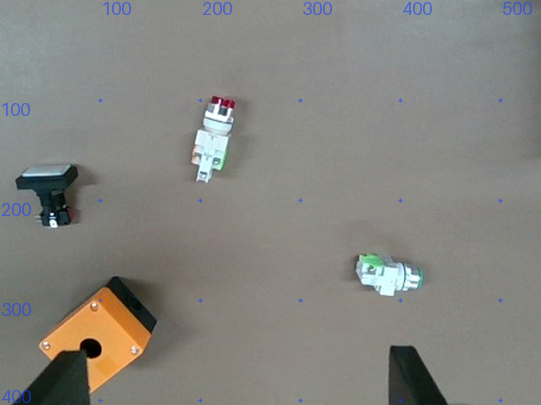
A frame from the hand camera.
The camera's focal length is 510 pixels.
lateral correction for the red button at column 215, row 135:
Left.
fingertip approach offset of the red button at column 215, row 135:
34 cm.
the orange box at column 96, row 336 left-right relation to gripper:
Left.
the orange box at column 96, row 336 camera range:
49 cm.
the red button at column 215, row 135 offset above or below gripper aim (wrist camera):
Up: 6 cm.
